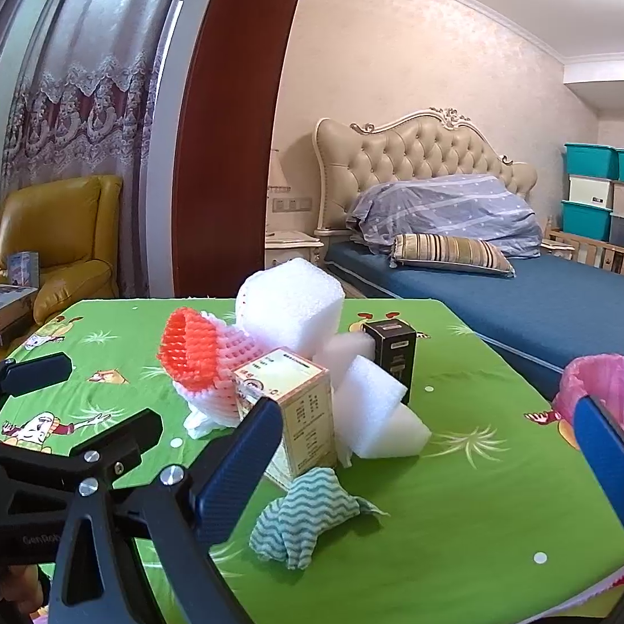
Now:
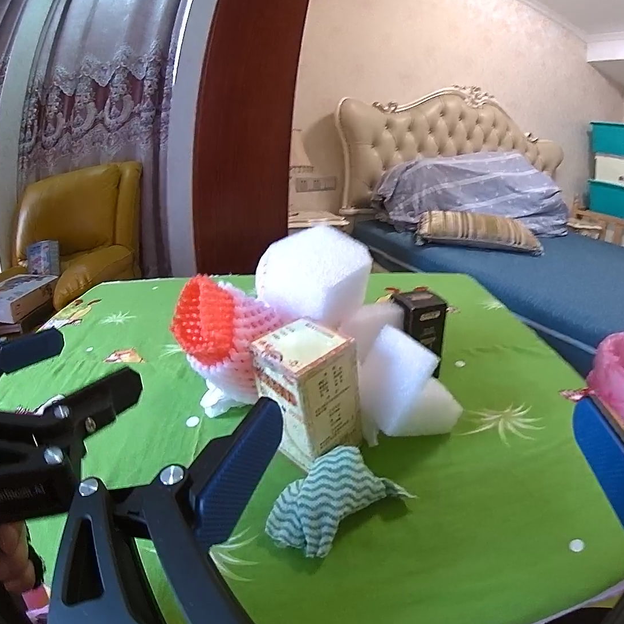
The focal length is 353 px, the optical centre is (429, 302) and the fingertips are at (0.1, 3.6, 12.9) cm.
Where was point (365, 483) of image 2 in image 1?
[340, 501]
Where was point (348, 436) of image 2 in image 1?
[323, 458]
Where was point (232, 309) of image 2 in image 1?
[215, 339]
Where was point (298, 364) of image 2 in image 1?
[277, 393]
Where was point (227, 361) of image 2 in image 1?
[211, 389]
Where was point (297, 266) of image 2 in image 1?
[274, 300]
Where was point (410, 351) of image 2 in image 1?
[380, 381]
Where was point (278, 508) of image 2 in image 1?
[261, 524]
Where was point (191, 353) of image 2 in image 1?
[177, 380]
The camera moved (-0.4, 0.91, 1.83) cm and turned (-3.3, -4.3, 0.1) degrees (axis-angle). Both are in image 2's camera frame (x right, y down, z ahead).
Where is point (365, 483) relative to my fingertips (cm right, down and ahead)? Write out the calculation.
In image 1: (340, 501)
Lens distortion: too large to triangulate
Depth by eye ≈ 18.8 cm
Right of the camera ≈ -3.8 cm
Down from the camera ≈ 10.9 cm
From the fingertips = (right, down, depth) − fingertips = (-3.8, 10.9, 18.8) − (0.1, 3.6, 12.9) = (-3.9, 7.3, 5.9) cm
Is that point where the fingertips would close? no
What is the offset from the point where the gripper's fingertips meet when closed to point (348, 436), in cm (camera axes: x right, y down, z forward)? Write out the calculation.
In image 1: (323, 458)
Lens distortion: too large to triangulate
Depth by eye ≈ 23.0 cm
Right of the camera ≈ -5.7 cm
Down from the camera ≈ 9.4 cm
From the fingertips = (right, down, depth) − fingertips = (-5.7, 9.4, 23.0) − (0.1, 3.6, 12.9) = (-5.8, 5.8, 10.1) cm
Is that point where the fingertips would close? no
